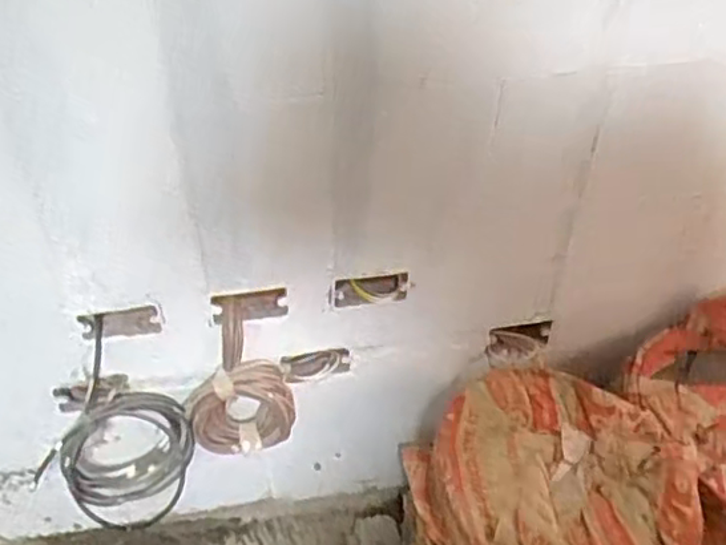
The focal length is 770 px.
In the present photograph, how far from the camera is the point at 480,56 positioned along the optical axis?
824 millimetres

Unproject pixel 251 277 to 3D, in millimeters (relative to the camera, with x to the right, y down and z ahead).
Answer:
(-137, 6, 952)

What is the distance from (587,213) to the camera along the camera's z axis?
0.967 meters

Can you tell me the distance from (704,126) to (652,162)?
69mm

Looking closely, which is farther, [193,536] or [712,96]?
[193,536]

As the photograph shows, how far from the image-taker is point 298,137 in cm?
84.7

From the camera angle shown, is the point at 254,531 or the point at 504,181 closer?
the point at 504,181

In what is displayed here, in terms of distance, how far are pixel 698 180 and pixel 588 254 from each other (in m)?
0.163

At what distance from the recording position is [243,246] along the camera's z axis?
36.50 inches

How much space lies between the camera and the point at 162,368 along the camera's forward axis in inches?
40.67

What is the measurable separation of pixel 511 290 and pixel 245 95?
458 millimetres

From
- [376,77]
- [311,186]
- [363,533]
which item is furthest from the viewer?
[363,533]

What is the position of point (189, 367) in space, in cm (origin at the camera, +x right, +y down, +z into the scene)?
(-23.4, 12.8, 104.0)

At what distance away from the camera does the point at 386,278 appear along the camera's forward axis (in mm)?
991

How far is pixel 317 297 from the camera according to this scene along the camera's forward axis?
3.254 ft

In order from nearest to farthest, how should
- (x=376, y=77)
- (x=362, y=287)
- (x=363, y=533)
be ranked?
(x=376, y=77), (x=362, y=287), (x=363, y=533)

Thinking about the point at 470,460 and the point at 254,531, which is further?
the point at 254,531

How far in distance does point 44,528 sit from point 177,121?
764 millimetres

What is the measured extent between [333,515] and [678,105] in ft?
2.870

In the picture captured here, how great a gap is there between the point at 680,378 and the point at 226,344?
2.074ft

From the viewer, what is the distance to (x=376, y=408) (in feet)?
3.897

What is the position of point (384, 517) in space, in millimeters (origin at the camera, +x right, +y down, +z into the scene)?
(36, 403, 1266)

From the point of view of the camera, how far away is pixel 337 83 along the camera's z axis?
0.798 m
